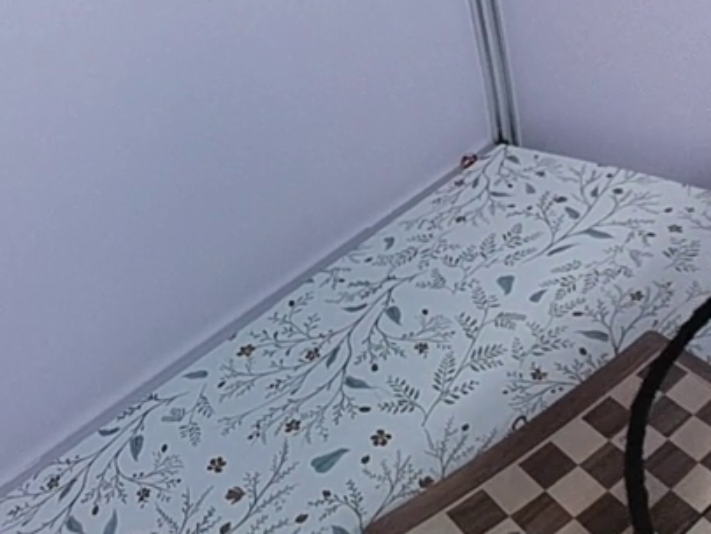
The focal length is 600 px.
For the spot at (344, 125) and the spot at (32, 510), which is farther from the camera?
the spot at (344, 125)
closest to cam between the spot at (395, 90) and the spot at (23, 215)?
the spot at (23, 215)
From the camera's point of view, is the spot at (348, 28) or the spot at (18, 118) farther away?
the spot at (348, 28)
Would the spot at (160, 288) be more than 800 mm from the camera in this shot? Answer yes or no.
no
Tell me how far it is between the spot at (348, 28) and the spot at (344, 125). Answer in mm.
roughly 116 mm
